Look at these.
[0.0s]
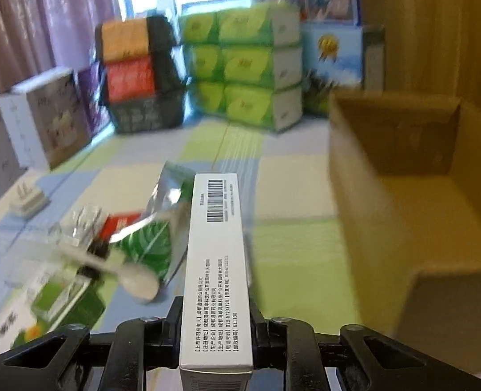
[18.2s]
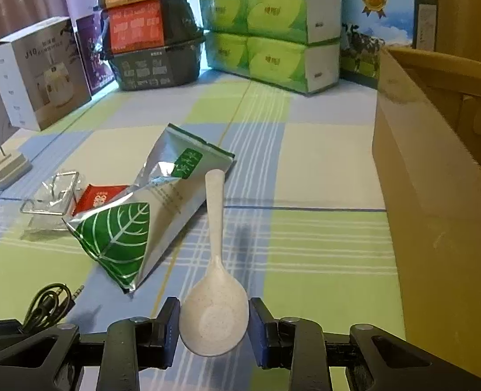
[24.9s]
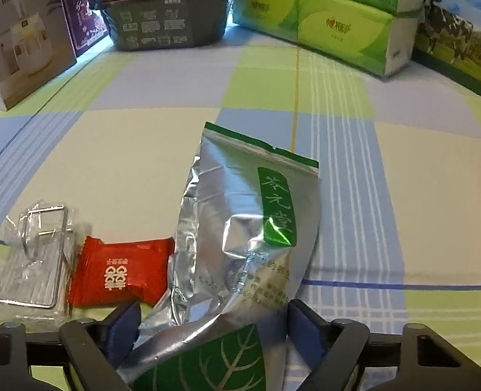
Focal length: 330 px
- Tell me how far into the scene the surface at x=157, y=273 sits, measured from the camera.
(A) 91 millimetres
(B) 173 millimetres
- (B) 173 millimetres
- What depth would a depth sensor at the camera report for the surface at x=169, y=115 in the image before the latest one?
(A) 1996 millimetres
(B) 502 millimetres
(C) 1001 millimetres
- (B) 502 millimetres
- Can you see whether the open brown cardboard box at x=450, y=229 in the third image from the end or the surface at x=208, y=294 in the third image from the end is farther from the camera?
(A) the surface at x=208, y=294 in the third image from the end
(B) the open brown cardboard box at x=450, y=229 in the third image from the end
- (B) the open brown cardboard box at x=450, y=229 in the third image from the end
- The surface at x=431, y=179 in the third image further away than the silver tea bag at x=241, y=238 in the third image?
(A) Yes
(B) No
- (A) Yes
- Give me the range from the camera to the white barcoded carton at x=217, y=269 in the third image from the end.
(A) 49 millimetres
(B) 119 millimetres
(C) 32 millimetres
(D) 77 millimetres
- (B) 119 millimetres
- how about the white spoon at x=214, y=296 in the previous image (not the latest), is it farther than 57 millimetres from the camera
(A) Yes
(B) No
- (A) Yes
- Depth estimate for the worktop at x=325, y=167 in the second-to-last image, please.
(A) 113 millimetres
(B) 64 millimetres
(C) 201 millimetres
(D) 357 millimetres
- (D) 357 millimetres
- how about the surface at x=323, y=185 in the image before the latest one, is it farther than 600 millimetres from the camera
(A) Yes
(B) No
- (B) No
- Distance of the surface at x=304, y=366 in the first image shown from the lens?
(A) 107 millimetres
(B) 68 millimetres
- (B) 68 millimetres
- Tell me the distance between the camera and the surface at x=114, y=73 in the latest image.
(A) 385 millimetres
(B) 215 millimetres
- (A) 385 millimetres
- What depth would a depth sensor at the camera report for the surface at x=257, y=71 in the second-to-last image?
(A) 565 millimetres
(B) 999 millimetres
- (A) 565 millimetres
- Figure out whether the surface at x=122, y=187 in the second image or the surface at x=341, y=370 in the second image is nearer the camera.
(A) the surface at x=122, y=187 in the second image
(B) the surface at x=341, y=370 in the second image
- (B) the surface at x=341, y=370 in the second image
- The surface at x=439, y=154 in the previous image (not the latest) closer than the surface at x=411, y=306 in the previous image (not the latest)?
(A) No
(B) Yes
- (B) Yes
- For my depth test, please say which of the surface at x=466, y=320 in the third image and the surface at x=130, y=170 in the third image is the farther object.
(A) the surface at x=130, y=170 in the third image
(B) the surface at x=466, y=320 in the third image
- (A) the surface at x=130, y=170 in the third image
